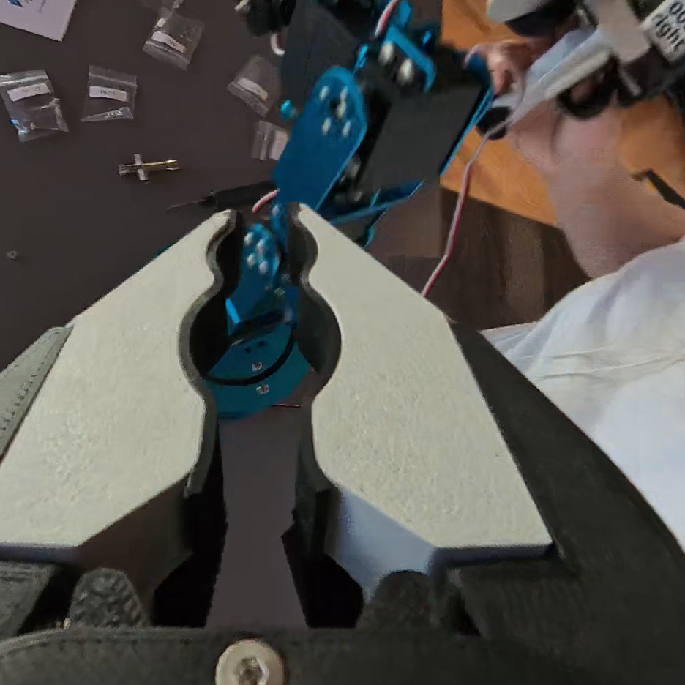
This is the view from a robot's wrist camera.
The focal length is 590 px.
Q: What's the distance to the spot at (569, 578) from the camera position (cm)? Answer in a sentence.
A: Relative to the camera, the spot at (569, 578) sits at a depth of 6.8cm.
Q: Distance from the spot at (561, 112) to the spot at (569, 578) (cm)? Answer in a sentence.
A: The distance from the spot at (569, 578) to the spot at (561, 112) is 40.2cm.
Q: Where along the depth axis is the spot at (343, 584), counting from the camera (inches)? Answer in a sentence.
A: From the viewpoint of this photo, the spot at (343, 584) is 16.7in away.
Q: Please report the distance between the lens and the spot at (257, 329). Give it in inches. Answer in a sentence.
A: The spot at (257, 329) has a depth from the camera of 13.7in.
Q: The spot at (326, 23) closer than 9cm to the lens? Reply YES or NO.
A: NO
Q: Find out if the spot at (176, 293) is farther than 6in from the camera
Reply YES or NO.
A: NO
